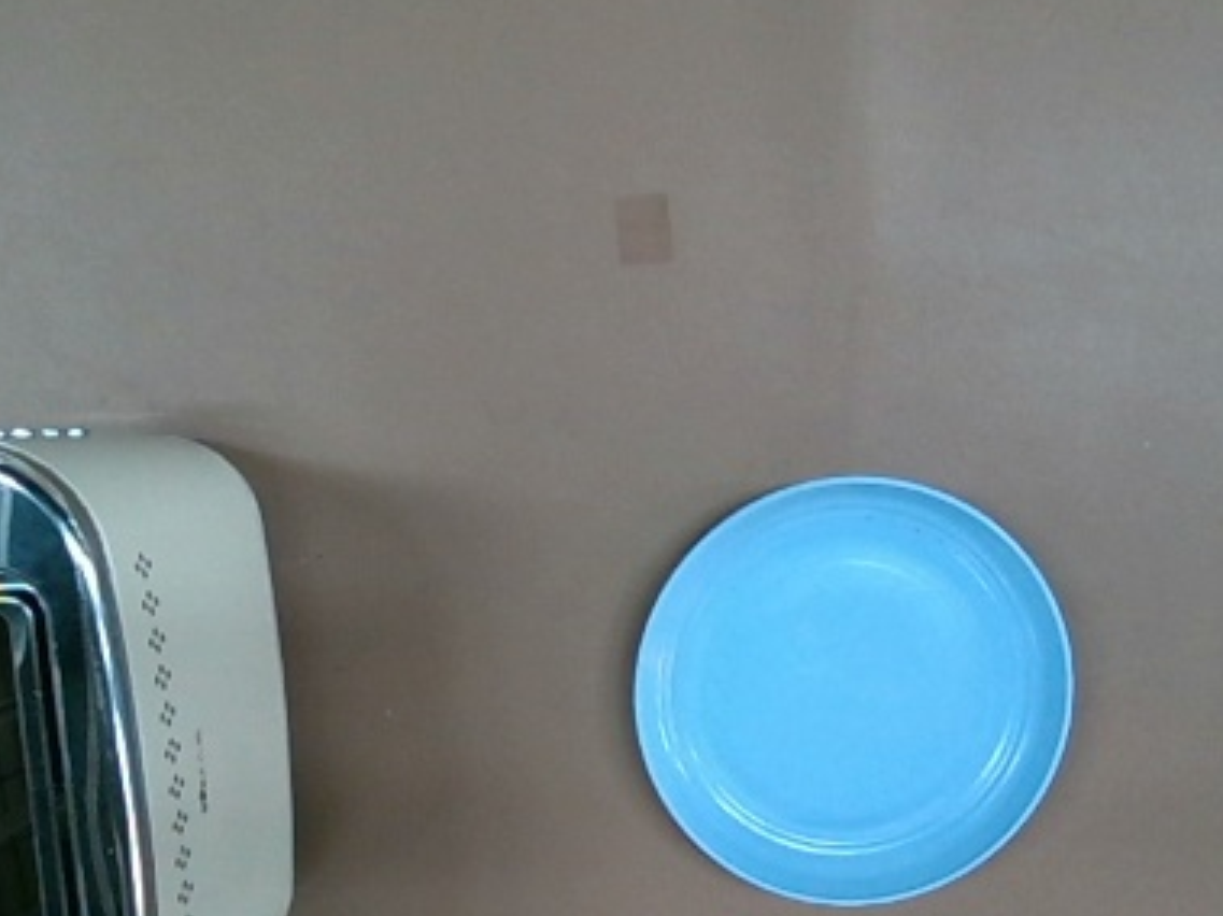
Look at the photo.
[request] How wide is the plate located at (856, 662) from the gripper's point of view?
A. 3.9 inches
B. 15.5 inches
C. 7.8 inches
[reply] C
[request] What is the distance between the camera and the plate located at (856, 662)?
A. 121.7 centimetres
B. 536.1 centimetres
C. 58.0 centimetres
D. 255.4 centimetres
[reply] C
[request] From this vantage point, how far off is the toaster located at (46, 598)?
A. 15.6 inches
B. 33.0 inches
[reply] A
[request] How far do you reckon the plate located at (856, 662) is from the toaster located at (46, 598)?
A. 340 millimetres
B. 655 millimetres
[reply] A
